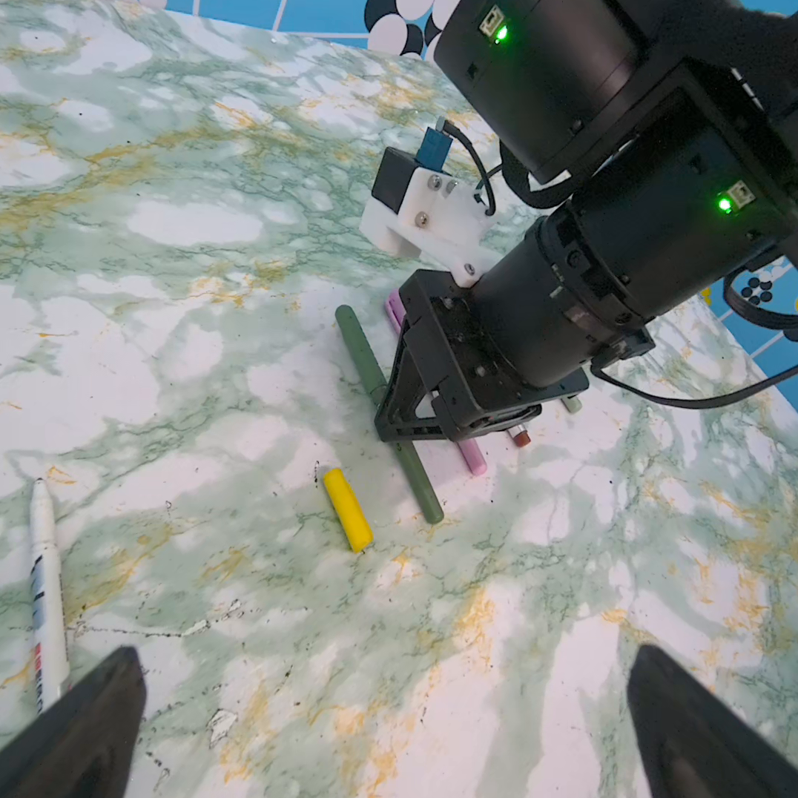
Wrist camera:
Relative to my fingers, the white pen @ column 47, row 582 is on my left.
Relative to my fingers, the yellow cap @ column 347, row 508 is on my left.
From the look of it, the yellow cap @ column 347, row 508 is 10.1 inches from the camera.
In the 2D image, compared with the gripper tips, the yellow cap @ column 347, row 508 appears higher.
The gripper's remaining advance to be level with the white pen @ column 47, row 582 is 3.1 inches.
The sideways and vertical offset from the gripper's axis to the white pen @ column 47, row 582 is 5.0 inches to the left and 2.4 inches down.
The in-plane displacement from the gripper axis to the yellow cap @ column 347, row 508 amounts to 0.6 inches to the left and 3.1 inches down.
